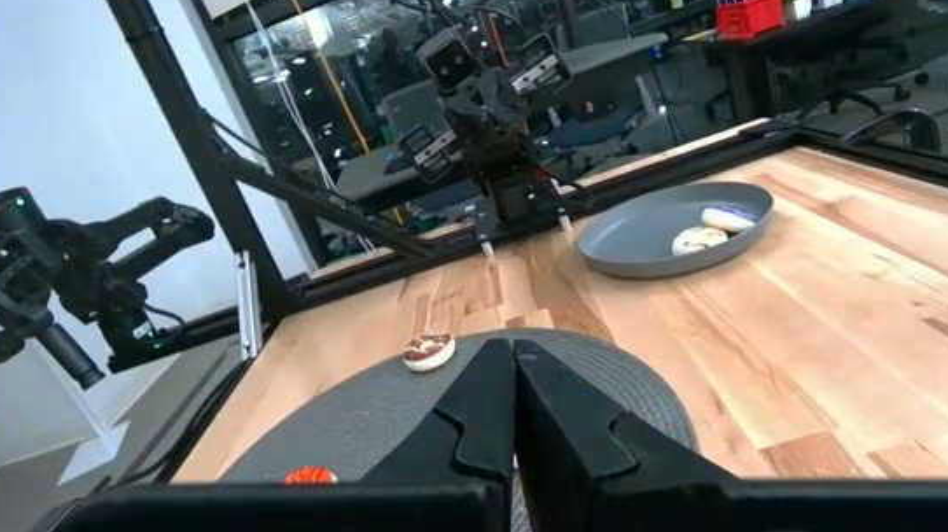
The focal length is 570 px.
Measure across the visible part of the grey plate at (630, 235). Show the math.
Real span: about 18.7 cm
Edge pixels: (581, 252), (770, 210)
Span in pixels = sqrt((770 - 581)^2 + (252 - 210)^2) = 194 px
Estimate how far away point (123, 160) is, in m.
2.930
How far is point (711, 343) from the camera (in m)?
0.403
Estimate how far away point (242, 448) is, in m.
0.496
